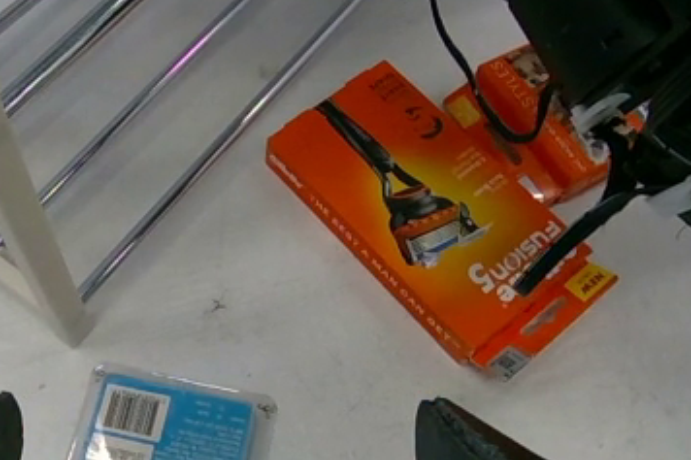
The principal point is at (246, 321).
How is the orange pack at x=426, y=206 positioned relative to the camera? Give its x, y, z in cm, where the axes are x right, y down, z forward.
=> (10.4, -6.6, 44.1)
